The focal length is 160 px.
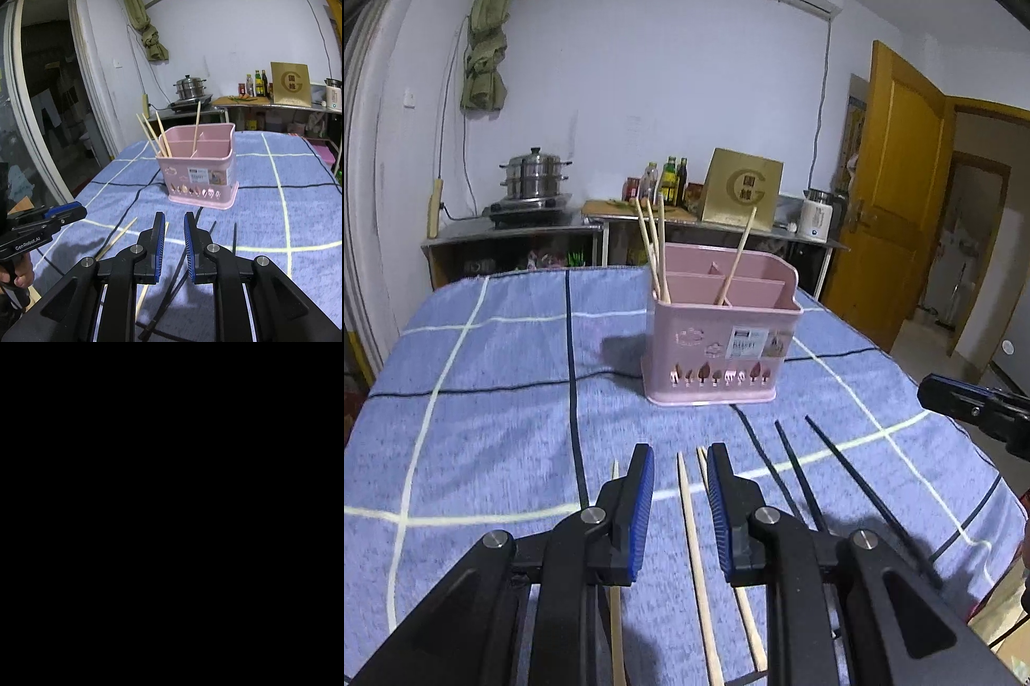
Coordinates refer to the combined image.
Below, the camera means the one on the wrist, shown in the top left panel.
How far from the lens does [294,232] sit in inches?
7.74

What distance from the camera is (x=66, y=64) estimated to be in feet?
6.385

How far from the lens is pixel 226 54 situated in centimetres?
118.2

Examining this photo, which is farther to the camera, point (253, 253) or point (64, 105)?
point (64, 105)

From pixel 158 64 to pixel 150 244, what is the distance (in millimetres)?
1908

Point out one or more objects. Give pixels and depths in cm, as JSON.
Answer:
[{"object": "blue checked cloth", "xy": [305, 210], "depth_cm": 21.8}]

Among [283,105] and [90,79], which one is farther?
[90,79]

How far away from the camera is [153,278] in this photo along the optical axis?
2.48 inches

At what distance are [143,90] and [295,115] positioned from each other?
1455 mm

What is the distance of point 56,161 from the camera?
2784 millimetres

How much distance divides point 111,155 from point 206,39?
1.499 meters

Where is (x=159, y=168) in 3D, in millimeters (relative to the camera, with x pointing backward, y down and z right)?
(-500, -8, -34)

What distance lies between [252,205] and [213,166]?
0.114 metres

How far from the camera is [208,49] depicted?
1230 millimetres

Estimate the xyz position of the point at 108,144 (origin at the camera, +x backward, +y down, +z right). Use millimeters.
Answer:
(-1410, -245, -579)

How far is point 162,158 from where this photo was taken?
0.306 meters

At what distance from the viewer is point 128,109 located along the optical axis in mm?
1277

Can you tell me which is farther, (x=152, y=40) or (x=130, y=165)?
(x=152, y=40)
